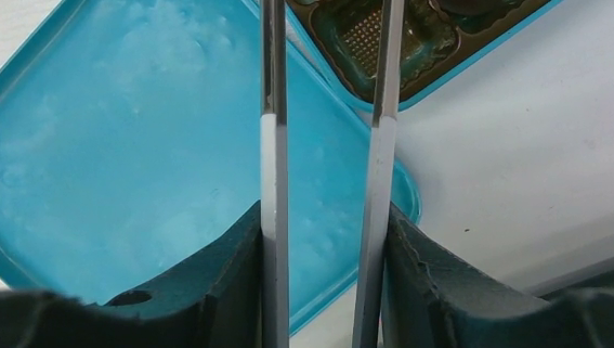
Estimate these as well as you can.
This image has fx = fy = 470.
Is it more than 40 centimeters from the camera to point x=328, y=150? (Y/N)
N
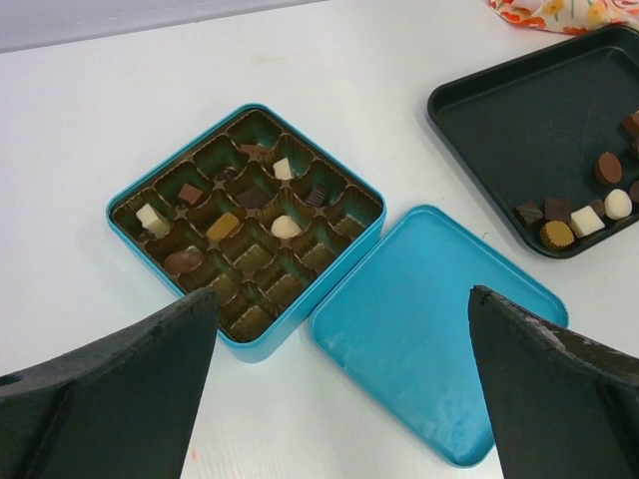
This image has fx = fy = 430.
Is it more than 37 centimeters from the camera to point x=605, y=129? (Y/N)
Y
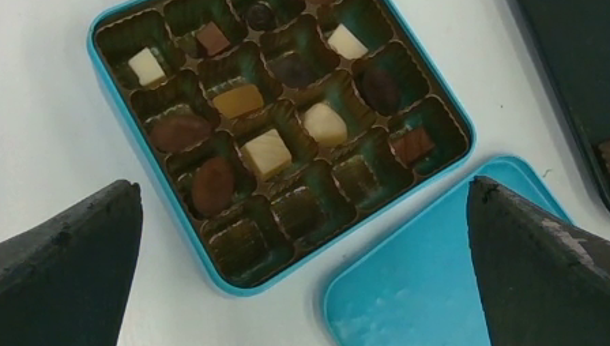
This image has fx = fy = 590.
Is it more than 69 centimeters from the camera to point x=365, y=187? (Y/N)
N
